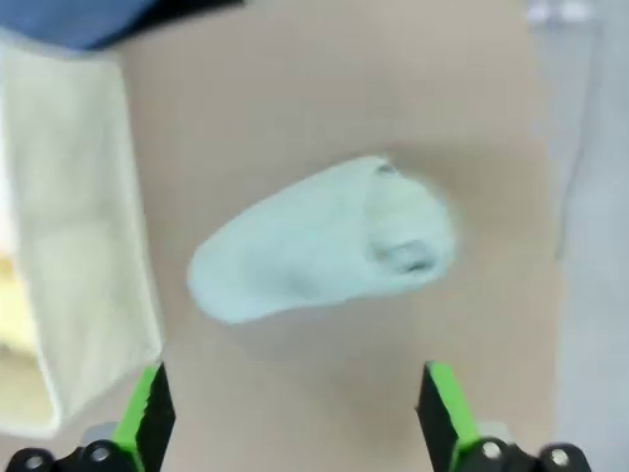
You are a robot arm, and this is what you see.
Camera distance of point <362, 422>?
Approximately 0.381 m
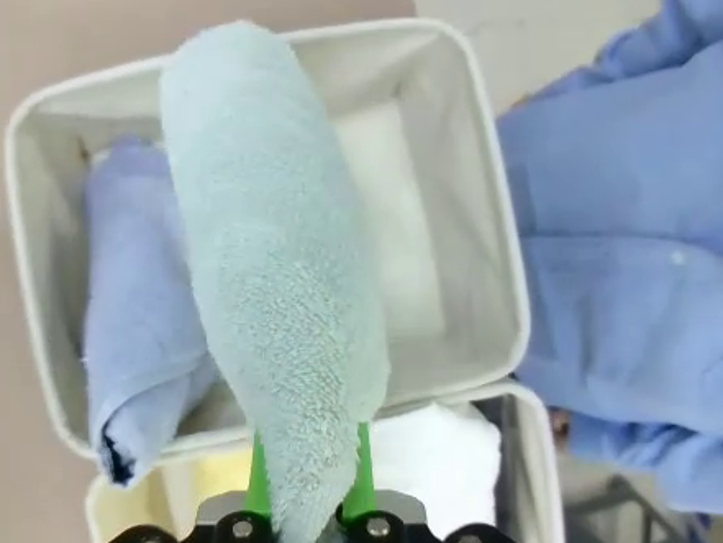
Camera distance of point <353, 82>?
Approximately 0.389 m
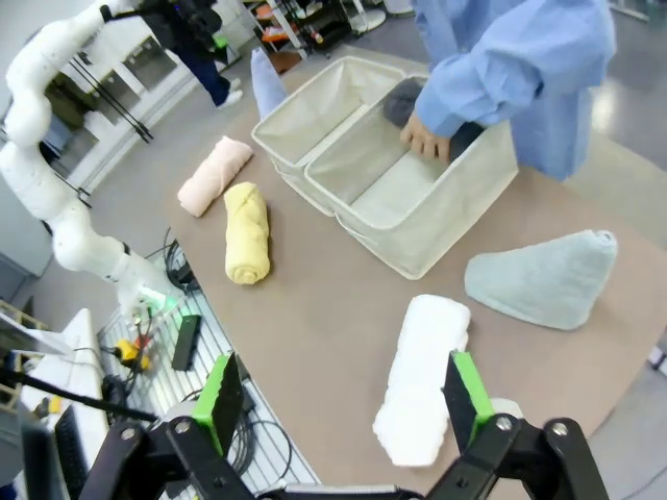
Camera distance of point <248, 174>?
Approximately 0.918 m
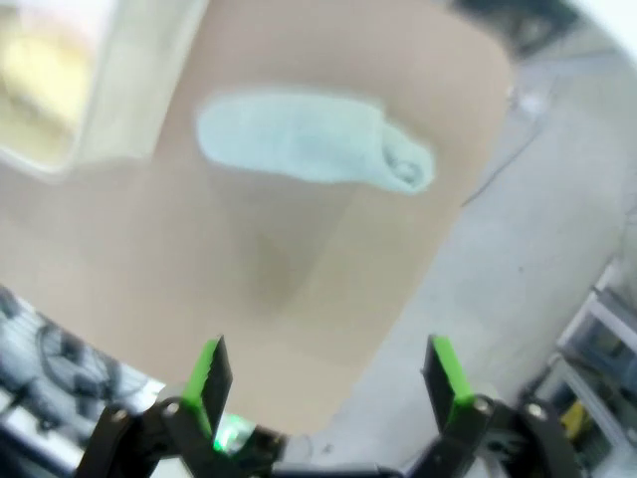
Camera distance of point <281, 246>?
Approximately 0.409 m
